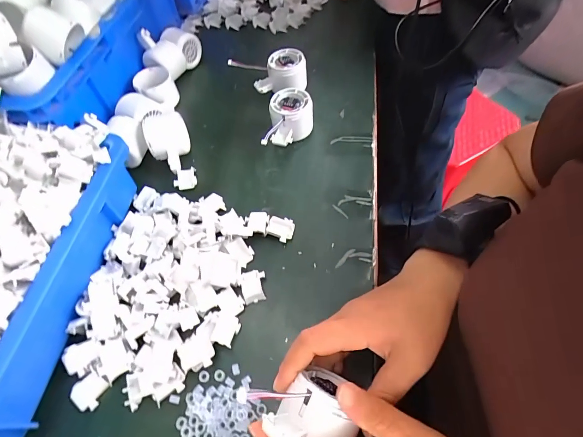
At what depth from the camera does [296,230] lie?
14.98 inches

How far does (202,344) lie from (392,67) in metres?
0.44

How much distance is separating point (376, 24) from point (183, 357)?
53.0 cm

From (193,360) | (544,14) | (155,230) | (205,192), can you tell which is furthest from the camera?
(544,14)

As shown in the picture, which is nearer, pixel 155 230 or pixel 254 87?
pixel 155 230

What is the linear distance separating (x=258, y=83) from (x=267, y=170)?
0.16m

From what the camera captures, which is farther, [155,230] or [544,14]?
[544,14]

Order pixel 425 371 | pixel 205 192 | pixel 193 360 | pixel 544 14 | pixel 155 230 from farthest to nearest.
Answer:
pixel 544 14, pixel 205 192, pixel 155 230, pixel 193 360, pixel 425 371

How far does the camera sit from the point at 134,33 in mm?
506

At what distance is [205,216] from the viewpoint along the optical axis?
38.0cm

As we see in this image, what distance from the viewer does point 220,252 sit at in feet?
1.16

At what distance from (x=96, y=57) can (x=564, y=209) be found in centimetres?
52.9

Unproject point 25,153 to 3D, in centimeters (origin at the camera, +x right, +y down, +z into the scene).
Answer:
(-26.4, -6.5, 31.9)

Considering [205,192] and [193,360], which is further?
[205,192]

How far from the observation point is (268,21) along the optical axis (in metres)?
0.64

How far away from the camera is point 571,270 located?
18.4cm

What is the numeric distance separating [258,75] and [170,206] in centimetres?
25.9

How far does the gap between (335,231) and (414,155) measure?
1.175 feet

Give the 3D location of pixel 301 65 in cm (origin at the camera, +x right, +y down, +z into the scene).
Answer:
(1.6, -23.5, 49.1)

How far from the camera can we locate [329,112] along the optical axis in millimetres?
539

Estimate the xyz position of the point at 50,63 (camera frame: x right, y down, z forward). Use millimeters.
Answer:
(-290, -187, 385)

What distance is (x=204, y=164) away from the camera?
44.8 cm

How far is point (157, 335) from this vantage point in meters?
0.32
